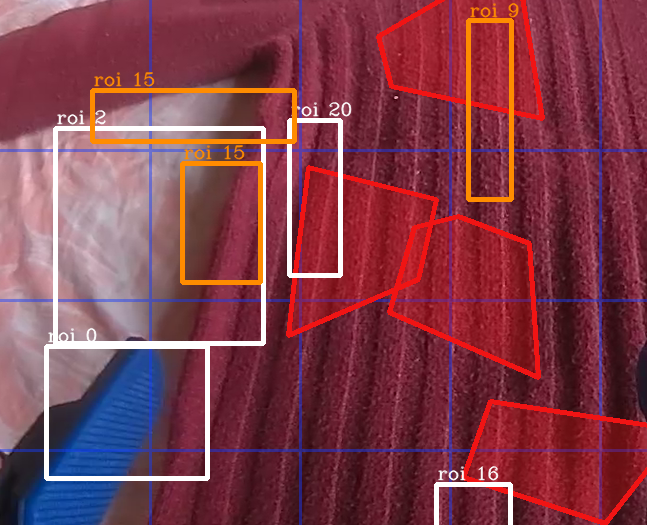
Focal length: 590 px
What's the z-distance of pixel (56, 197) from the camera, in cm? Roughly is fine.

36 cm

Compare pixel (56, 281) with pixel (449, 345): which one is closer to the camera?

pixel (449, 345)

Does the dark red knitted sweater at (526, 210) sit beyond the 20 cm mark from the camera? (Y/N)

Y

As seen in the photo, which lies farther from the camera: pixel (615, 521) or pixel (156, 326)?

pixel (156, 326)

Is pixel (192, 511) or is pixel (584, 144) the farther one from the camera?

pixel (584, 144)

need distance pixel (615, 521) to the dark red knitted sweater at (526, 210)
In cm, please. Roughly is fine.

17 cm

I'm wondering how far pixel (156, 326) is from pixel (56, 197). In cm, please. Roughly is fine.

13 cm

